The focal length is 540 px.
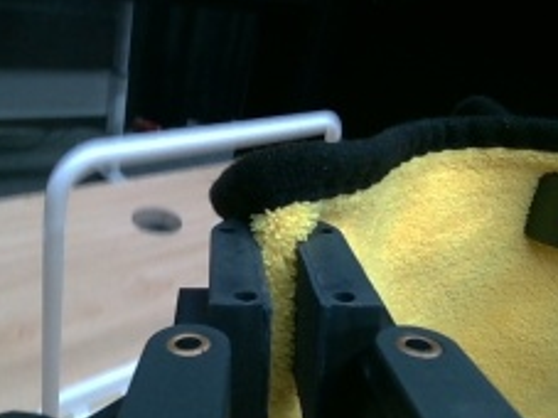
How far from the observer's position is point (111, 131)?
5.897 feet

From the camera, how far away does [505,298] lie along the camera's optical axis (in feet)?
0.597

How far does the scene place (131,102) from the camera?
228.2 centimetres

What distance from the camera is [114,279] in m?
0.419

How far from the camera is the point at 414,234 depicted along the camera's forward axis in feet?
0.510

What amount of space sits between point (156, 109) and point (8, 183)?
848 millimetres

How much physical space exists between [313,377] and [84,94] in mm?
1840

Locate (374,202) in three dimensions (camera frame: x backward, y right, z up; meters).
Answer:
(-0.138, 0.024, 0.001)

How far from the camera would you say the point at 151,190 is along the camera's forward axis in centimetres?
56.7

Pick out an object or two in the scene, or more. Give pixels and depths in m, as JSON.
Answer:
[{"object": "yellow towel", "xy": [463, 293], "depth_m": 0.173}]

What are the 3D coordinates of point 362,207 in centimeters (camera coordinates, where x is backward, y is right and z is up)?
(-13.4, 2.0, 0.0)

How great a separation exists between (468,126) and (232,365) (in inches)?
4.81

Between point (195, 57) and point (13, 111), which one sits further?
point (195, 57)

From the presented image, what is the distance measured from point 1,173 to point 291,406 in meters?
1.912

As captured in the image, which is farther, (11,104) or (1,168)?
(1,168)

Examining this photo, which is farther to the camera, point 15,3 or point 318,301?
point 15,3

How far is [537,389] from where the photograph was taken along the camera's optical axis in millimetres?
191

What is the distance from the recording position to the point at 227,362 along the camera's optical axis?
6.6 cm
